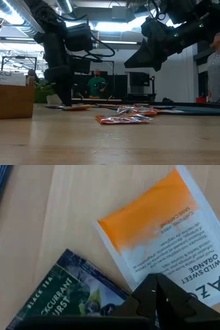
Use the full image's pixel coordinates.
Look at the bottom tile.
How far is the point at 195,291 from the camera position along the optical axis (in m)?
0.097

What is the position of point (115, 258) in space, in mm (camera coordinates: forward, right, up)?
(106, 4, -7)

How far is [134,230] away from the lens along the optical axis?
0.102 m

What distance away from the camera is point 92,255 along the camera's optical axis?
10.8 centimetres

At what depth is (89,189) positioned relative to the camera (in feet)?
0.351

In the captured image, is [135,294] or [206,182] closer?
[135,294]

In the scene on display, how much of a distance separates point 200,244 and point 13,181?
116 millimetres

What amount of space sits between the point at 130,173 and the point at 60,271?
7.1 centimetres

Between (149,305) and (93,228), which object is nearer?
(149,305)

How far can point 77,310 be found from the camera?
106 millimetres

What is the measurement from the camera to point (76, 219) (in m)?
0.109

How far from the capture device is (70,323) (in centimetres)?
3.6

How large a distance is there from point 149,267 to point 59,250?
5.5 centimetres

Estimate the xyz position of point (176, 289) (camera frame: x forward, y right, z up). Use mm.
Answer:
(77, 31, -20)

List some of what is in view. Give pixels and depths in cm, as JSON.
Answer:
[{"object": "dark blue sachet", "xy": [65, 296], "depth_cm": 10.7}]

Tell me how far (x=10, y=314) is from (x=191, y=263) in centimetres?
11.3

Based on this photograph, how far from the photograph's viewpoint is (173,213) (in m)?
0.099
